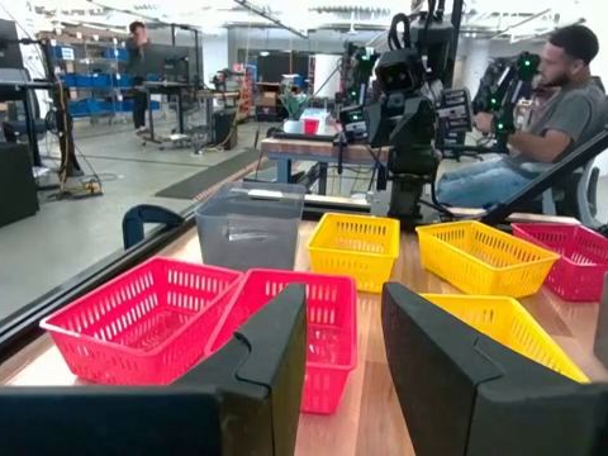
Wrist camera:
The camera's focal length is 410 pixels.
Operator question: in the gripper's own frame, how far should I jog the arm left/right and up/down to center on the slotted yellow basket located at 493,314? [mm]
right 170 mm, down 161 mm
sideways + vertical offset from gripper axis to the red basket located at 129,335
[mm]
left 195 mm, down 183 mm
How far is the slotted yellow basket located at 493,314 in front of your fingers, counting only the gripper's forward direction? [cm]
approximately 25.9 cm
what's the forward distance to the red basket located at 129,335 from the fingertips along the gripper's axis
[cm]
approximately 25.5 cm
